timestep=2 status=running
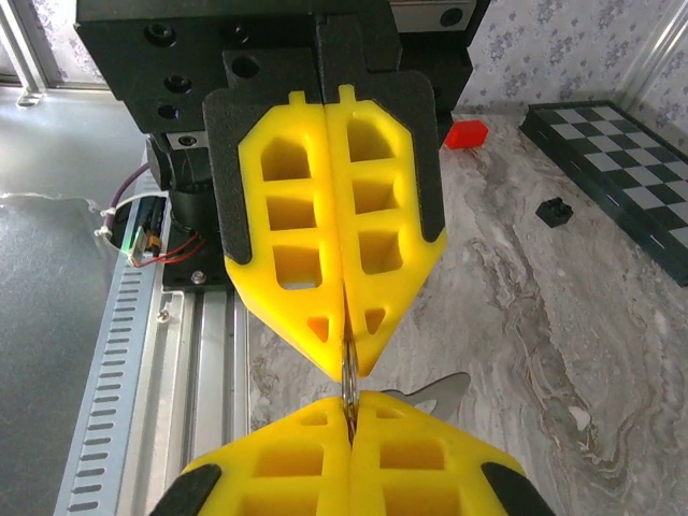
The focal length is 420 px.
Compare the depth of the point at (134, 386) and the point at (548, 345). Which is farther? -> The point at (548, 345), by depth.
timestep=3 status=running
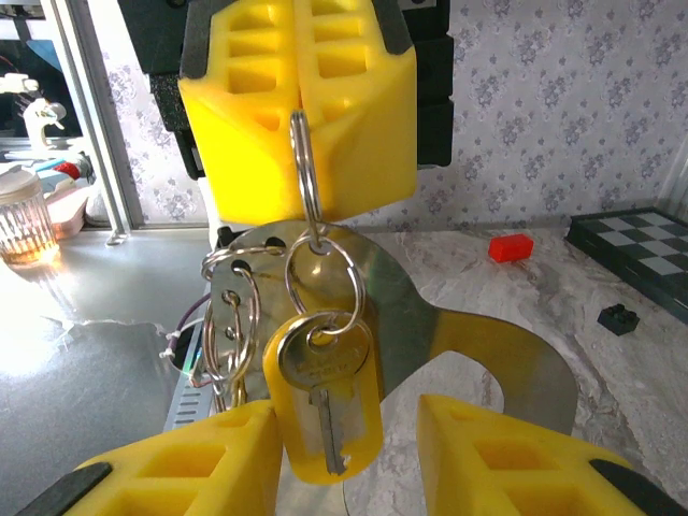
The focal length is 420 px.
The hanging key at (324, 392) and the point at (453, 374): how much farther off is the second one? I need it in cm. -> That's about 37.2 centimeters.
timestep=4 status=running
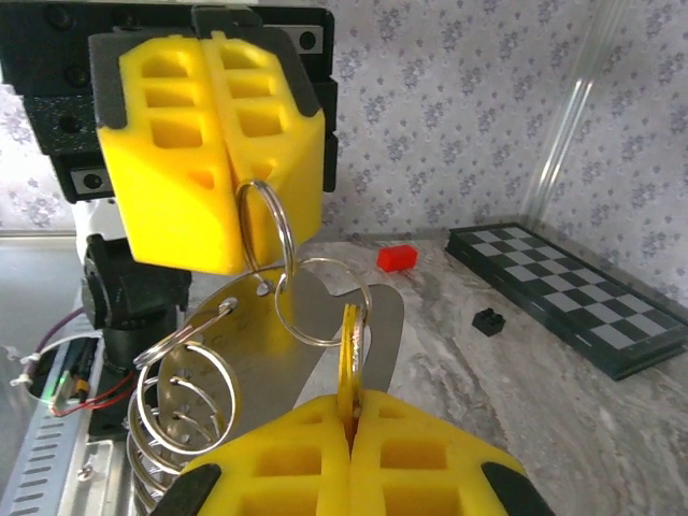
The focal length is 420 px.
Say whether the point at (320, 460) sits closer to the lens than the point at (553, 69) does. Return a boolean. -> True
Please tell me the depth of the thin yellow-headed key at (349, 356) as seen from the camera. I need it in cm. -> Looks like 8.1 centimeters.
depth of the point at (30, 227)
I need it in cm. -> Maybe 64.4 centimeters.
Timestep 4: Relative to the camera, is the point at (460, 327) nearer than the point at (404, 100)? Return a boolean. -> True
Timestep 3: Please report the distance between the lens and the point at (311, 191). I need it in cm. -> Maybe 7.5 centimeters.
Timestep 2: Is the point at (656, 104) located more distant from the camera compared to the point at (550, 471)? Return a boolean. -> True
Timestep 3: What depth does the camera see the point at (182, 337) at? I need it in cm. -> 50.1 centimeters or so.
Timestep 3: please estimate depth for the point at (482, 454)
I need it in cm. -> 7.1 centimeters.
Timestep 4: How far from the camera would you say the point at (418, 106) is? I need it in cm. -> Roughly 73.8 centimeters.
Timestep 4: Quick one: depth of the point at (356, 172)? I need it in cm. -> About 76.7 centimeters.
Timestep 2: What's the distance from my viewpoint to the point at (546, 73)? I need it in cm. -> 76.1 centimeters from the camera.
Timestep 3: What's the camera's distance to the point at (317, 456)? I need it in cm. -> Maybe 9.1 centimeters.
